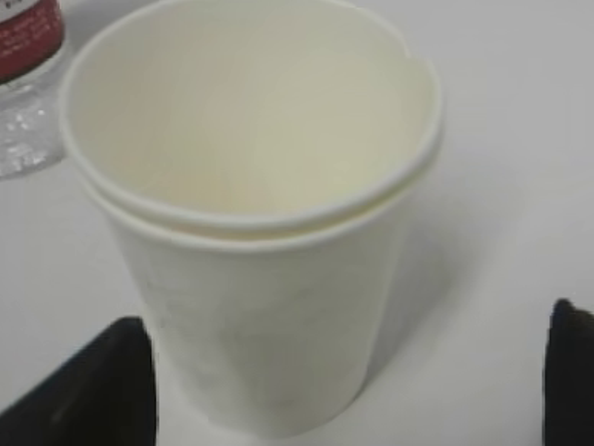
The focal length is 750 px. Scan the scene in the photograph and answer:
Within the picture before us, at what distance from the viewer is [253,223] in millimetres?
124

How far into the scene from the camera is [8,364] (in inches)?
8.36

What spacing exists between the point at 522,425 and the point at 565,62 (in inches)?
6.87

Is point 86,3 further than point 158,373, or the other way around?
point 86,3

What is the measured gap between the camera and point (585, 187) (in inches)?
9.95

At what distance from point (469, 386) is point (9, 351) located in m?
0.125

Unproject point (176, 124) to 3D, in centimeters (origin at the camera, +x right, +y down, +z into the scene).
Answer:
(-2.6, -2.1, 16.5)

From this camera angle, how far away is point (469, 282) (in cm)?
22.5

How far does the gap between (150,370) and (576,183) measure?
0.185 m

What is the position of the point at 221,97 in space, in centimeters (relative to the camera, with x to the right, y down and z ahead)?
(-1.7, -2.8, 17.1)

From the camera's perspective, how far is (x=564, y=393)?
0.109 meters

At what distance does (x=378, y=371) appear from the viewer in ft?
0.671

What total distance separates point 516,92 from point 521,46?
0.035 m

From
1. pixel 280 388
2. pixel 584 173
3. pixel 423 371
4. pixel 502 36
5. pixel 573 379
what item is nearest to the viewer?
pixel 573 379

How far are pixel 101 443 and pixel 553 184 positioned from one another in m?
0.197

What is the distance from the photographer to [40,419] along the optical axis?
0.294 feet

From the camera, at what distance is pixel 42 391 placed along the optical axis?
0.317 ft

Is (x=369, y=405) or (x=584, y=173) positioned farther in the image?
(x=584, y=173)

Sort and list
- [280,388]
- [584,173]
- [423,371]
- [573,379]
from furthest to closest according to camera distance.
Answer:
[584,173]
[423,371]
[280,388]
[573,379]

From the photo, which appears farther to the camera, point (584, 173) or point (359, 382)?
point (584, 173)

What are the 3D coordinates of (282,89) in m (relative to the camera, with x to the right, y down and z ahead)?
(-0.003, -0.031, 0.173)

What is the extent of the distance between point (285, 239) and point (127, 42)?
5.6 cm

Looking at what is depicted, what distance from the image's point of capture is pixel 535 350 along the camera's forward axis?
0.207m
